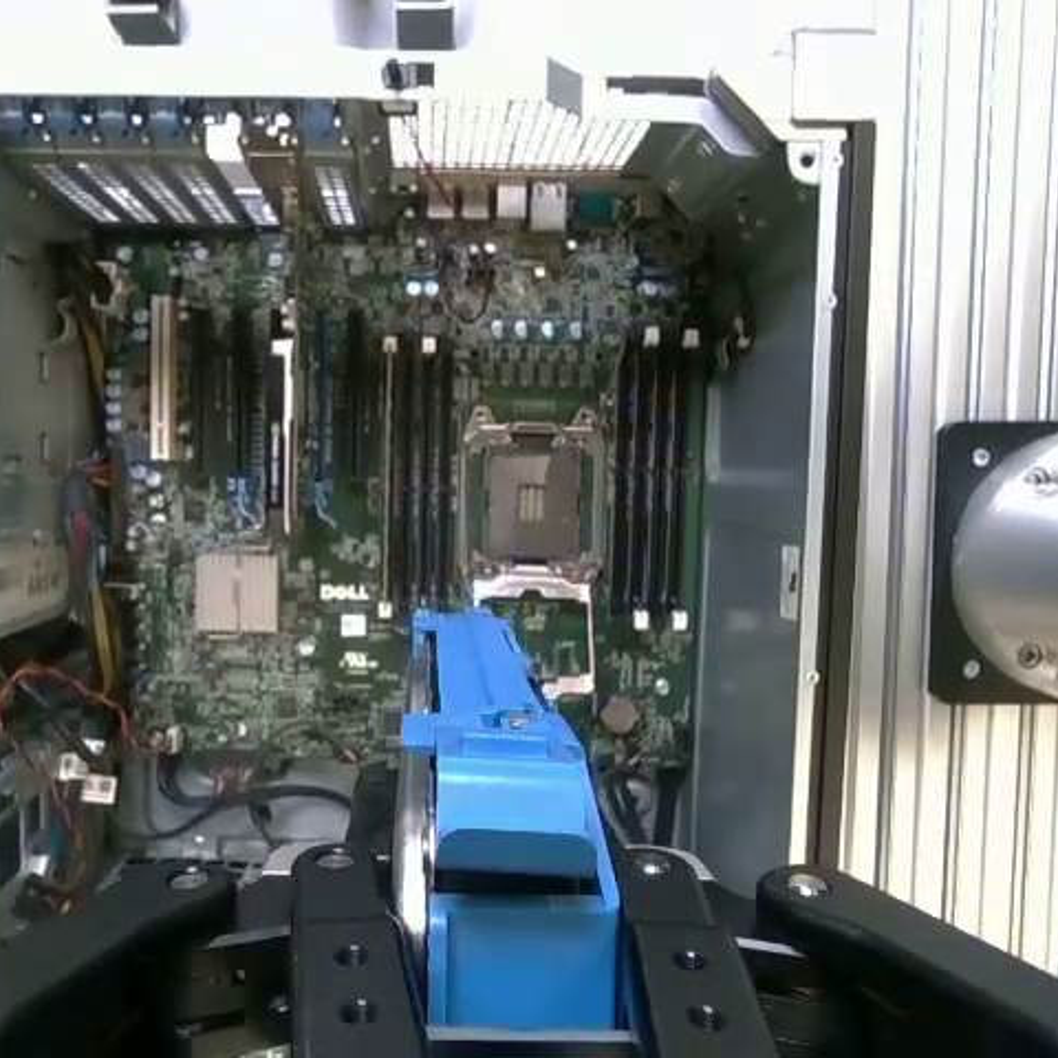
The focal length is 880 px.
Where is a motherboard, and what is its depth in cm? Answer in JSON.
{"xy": [366, 428], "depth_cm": 46.9}
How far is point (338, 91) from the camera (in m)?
0.31
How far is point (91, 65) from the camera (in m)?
0.31
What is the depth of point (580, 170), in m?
0.42
